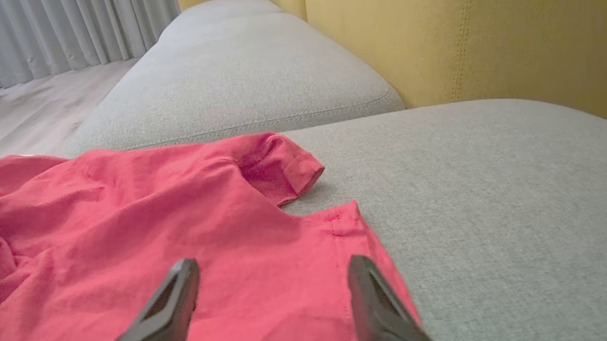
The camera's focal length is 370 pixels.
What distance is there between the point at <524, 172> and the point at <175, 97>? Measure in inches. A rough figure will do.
The distance is about 20 in.
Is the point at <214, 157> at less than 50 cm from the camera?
Yes
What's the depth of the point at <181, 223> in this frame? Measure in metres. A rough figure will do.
About 0.19 m.
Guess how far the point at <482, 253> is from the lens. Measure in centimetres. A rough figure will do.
It's 20 cm away.
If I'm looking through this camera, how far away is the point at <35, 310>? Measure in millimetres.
Roughly 153 mm from the viewpoint.
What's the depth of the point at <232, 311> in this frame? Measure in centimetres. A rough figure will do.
16 cm.
